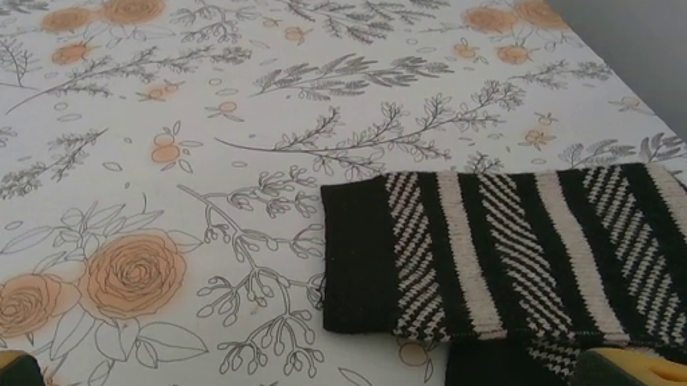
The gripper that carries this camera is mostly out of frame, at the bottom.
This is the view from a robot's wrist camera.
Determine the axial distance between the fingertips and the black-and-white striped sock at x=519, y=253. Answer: 98 millimetres.
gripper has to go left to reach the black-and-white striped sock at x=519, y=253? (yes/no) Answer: No.
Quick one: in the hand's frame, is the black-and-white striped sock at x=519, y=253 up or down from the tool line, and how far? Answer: Down: 39 millimetres.
